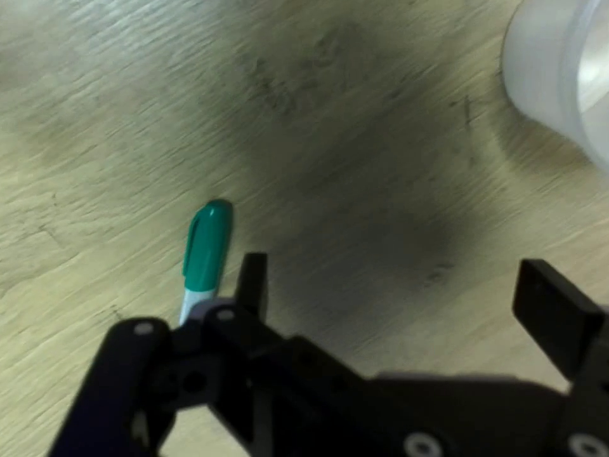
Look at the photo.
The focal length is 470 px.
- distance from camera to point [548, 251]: 13.0 inches
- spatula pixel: no spatula visible
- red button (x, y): red button not found
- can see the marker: yep
